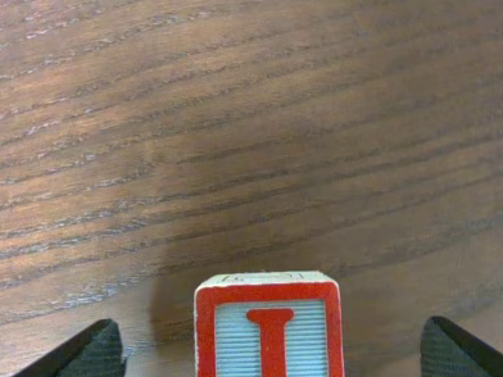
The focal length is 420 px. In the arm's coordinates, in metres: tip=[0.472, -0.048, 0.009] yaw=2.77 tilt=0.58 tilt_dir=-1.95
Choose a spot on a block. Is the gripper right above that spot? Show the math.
Block: at (267, 314)
Where the gripper would land: (264, 352)
Gap right in the picture ≈ 0.000 m
Gap up in the picture ≈ 0.011 m
Picture right, in the arm's axes = (cos(yaw), sin(yaw)) = (cos(2.77), sin(2.77)) = (-0.932, 0.363)
Picture up, in the arm's axes = (-sin(yaw), cos(yaw)) = (-0.363, -0.932)
Move = gap right × picture right + gap up × picture up = 0.000 × (-0.932, 0.363) + 0.011 × (-0.363, -0.932) = (-0.004, -0.010) m
Goal = tip + move = (0.472, -0.048) + (-0.004, -0.010) = (0.468, -0.058) m
Distance to move = √((-0.004)² + (-0.010)²) = 0.011 m
Lined up (within 0.02 m)? 0.011 < 0.02, so yes
